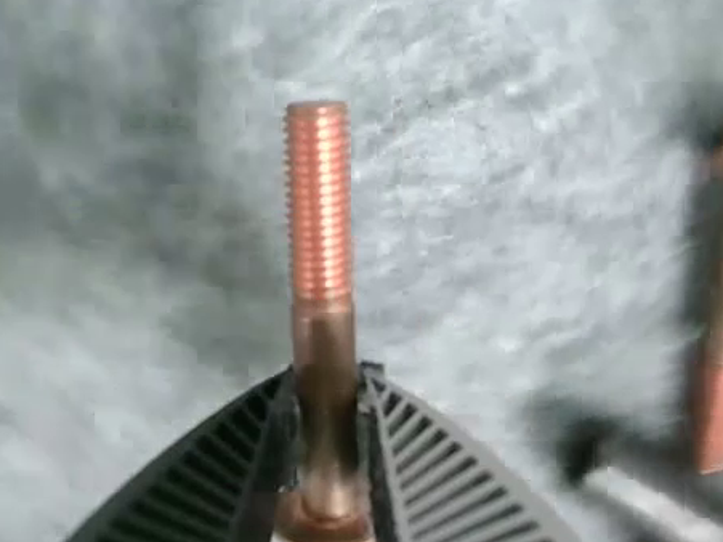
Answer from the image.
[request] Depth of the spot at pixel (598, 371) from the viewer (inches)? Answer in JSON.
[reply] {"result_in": 6.0}
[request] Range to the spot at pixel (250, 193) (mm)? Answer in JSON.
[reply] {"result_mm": 149}
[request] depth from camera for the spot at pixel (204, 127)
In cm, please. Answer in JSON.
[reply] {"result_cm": 14.6}
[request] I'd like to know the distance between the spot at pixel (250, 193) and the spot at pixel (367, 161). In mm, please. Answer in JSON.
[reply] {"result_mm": 25}
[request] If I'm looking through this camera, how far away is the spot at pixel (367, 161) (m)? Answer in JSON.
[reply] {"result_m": 0.146}
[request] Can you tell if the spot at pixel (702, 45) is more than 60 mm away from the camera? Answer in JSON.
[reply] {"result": true}
